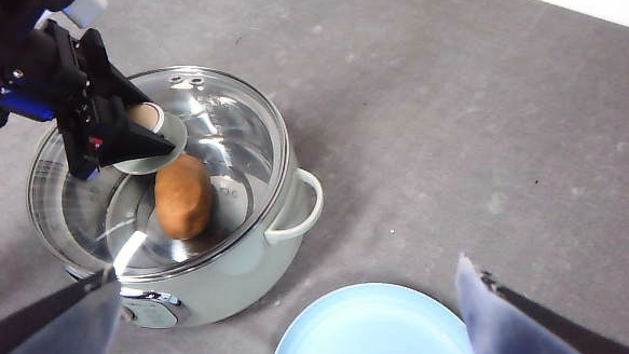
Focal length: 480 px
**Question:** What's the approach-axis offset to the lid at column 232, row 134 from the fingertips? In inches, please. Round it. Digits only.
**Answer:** 16

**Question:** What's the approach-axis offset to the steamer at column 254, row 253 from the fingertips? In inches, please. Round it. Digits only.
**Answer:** 11

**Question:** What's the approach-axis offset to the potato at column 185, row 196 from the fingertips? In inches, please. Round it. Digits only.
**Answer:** 13

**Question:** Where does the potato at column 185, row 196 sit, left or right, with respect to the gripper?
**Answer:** left

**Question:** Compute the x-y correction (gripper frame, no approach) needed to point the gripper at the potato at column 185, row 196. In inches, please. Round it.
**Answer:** left 4, then down 4

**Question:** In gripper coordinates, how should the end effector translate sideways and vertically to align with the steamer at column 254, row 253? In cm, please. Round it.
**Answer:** left 3, then down 14

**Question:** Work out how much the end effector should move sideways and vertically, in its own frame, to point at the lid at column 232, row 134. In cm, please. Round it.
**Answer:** left 7, then down 7

